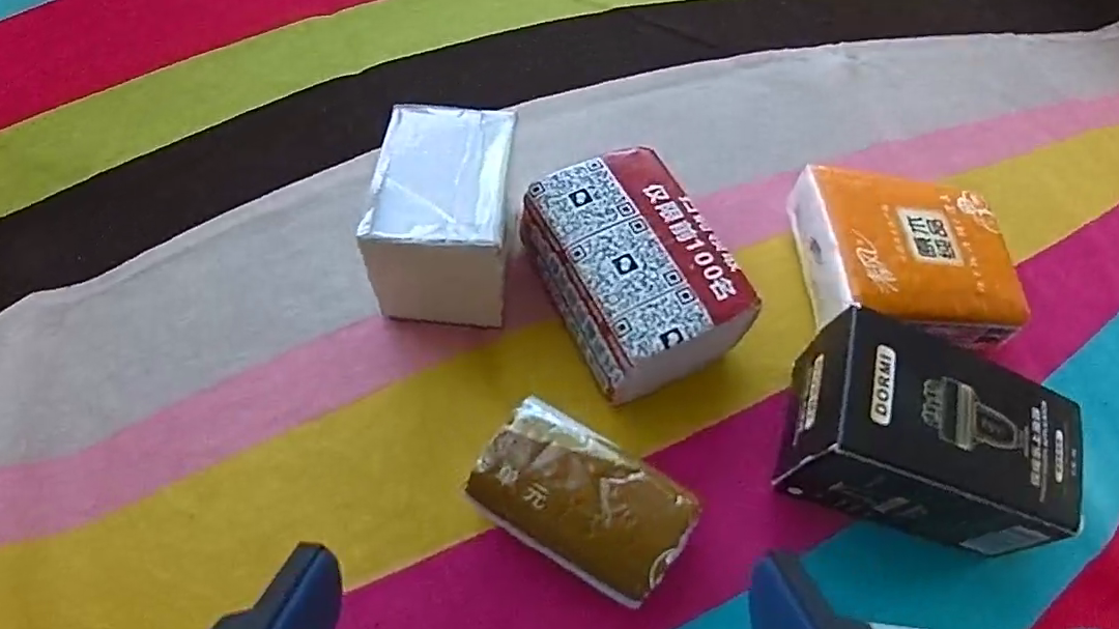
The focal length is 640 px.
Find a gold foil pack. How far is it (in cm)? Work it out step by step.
Location: (582, 503)
Endpoints: (488, 440), (675, 561)
Span in the image = sqrt((675 - 488)**2 + (561 - 440)**2) = 223 px
True span ~ 4.6 cm
Distance = focal length * true span / span in the image = 640 * 4.6 / 223 = 13.2 cm
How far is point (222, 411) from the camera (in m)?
0.159
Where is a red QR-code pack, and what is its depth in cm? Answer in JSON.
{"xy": [639, 269], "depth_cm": 14.8}
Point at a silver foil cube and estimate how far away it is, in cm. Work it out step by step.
Location: (438, 212)
Endpoints: (365, 210), (513, 220)
Span in the image = sqrt((513 - 365)**2 + (220 - 210)**2) = 148 px
True span ~ 3.4 cm
Distance = focal length * true span / span in the image = 640 * 3.4 / 148 = 14.7 cm
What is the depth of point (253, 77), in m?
0.208
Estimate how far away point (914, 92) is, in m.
0.230
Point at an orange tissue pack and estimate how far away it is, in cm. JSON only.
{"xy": [904, 254], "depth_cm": 15.7}
